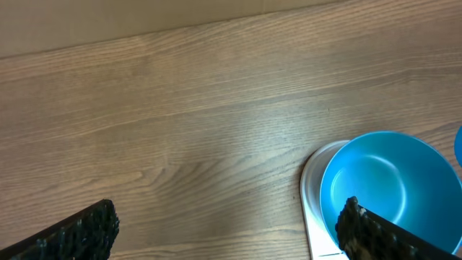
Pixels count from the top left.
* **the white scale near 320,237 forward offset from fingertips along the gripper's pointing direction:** 171 mm.
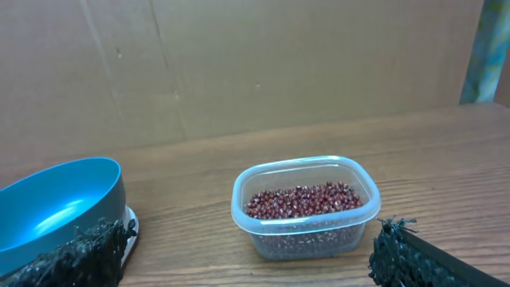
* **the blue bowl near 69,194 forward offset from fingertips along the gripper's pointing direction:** 233 mm.
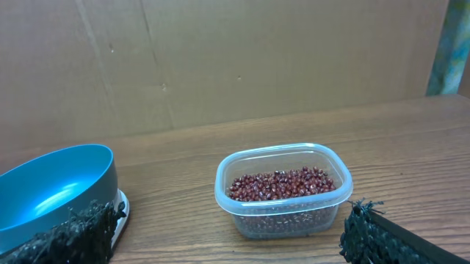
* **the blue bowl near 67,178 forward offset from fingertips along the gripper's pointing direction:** 235 mm.
